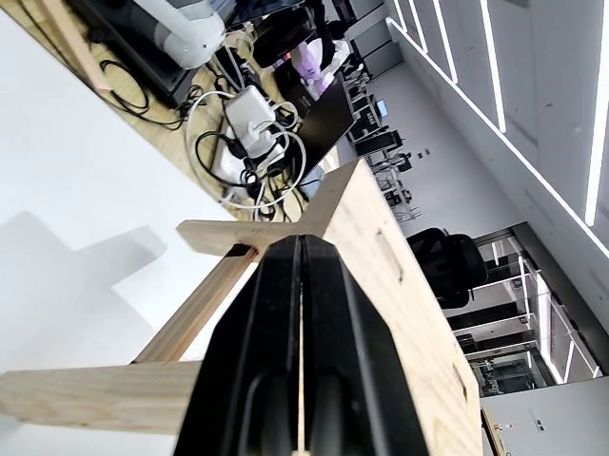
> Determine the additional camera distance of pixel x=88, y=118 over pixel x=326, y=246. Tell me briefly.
Depth difference is 242 mm.
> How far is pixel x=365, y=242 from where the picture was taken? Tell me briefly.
I'd say 169 mm.
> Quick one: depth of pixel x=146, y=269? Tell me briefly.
It's about 320 mm away.
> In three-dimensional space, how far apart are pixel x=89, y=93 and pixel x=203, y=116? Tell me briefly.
Around 222 mm, point to point.
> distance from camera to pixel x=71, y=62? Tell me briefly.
Depth: 337 mm.
